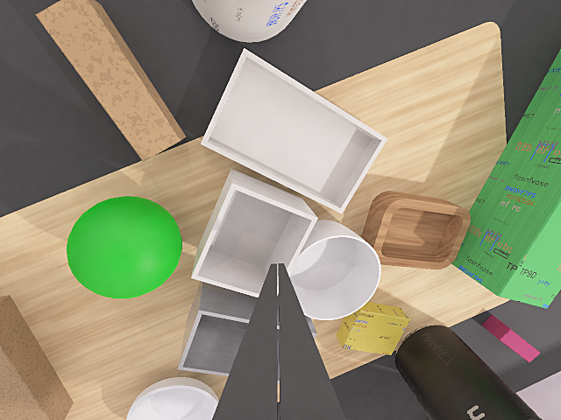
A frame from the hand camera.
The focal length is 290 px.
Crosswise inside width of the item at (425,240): 4.5 centimeters
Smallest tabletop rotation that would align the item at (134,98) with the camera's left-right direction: 62 deg
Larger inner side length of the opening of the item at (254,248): 6.5 centimeters
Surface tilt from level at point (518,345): 0 deg
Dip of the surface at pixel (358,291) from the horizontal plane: 87 deg
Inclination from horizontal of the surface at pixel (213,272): 90 deg
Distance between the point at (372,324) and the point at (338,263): 7.0 centimeters
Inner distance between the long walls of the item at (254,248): 5.6 centimeters
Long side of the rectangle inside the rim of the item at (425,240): 6.7 centimeters
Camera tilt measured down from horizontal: 68 deg
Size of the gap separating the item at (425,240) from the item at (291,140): 2.9 centimeters
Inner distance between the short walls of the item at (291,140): 11.1 centimeters
